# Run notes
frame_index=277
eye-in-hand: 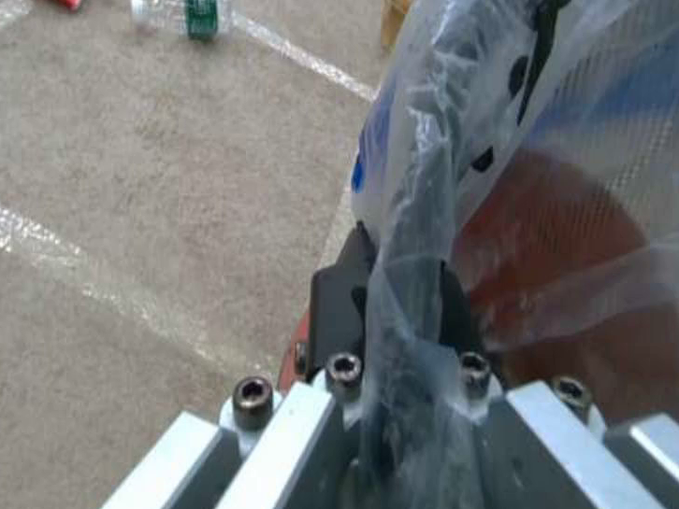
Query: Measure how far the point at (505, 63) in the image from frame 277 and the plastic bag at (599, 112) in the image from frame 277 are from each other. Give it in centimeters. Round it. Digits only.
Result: 7
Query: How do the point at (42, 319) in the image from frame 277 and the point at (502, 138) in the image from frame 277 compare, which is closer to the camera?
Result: point at (502, 138) in the image from frame 277
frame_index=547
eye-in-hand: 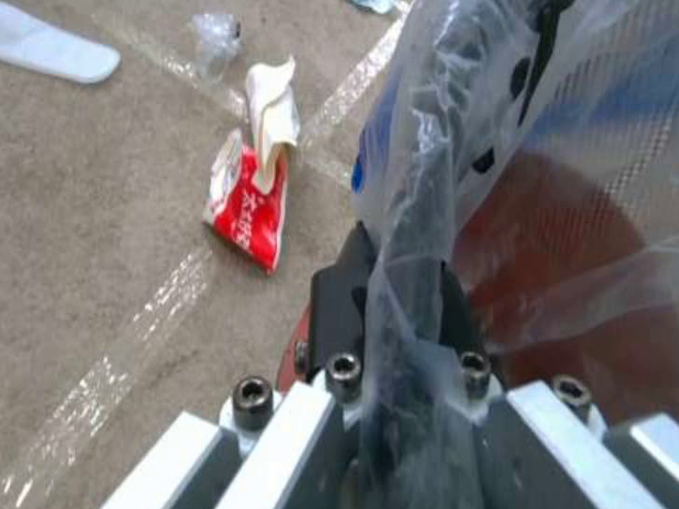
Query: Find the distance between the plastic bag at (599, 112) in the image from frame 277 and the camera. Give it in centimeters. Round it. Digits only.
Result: 17
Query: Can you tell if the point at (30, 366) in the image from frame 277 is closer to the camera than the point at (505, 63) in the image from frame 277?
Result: Nope
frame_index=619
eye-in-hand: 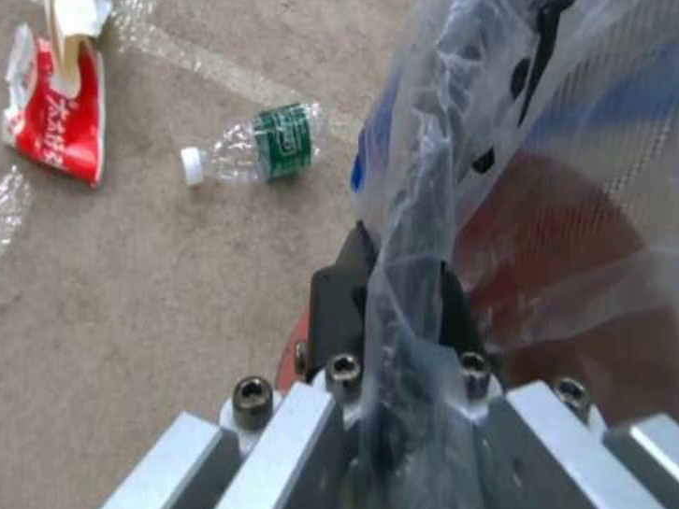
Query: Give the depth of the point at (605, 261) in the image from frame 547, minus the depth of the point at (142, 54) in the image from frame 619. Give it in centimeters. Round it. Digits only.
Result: -42
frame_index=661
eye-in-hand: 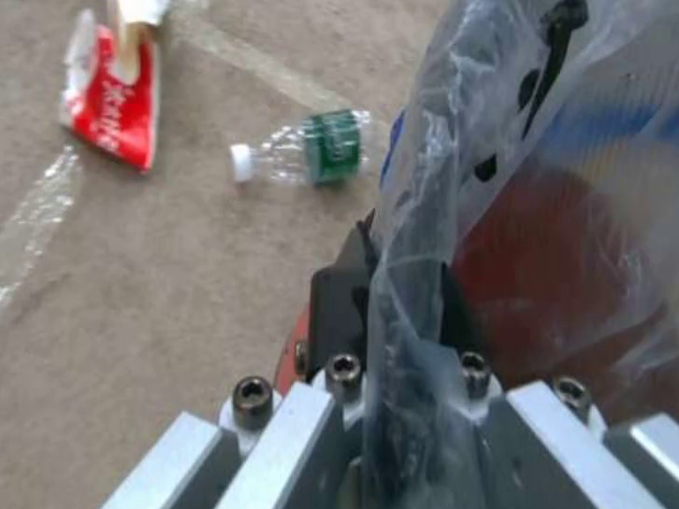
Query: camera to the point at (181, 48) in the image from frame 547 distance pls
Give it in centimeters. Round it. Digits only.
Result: 78
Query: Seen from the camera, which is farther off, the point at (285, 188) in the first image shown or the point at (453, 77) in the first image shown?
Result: point at (285, 188) in the first image shown
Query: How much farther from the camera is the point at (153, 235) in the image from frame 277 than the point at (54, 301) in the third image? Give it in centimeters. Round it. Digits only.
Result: 16
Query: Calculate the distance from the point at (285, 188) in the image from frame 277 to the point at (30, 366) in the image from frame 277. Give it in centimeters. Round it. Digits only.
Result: 39
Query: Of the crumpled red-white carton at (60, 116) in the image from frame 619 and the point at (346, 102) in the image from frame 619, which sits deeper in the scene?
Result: point at (346, 102) in the image from frame 619
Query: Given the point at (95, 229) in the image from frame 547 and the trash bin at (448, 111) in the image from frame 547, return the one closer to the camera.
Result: trash bin at (448, 111) in the image from frame 547
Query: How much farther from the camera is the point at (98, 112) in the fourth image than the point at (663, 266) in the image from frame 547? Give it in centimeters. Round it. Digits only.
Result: 30
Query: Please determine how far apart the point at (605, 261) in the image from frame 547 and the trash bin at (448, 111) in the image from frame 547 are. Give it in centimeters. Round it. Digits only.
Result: 12
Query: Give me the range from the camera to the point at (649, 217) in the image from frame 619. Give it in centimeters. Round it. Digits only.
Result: 18
